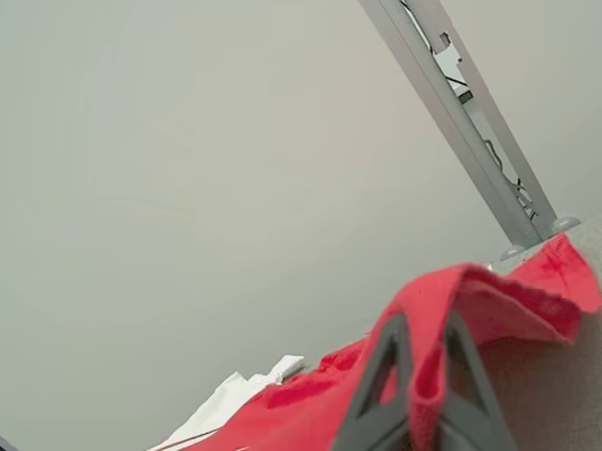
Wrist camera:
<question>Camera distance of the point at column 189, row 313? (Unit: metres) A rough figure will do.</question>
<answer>~0.88 m</answer>
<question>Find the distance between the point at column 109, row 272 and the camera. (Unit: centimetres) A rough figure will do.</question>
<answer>~89 cm</answer>
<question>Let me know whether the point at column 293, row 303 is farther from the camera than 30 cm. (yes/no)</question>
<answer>yes</answer>
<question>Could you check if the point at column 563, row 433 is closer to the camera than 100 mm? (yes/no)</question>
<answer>no</answer>
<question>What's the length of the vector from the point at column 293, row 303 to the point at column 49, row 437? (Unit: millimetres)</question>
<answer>~574 mm</answer>
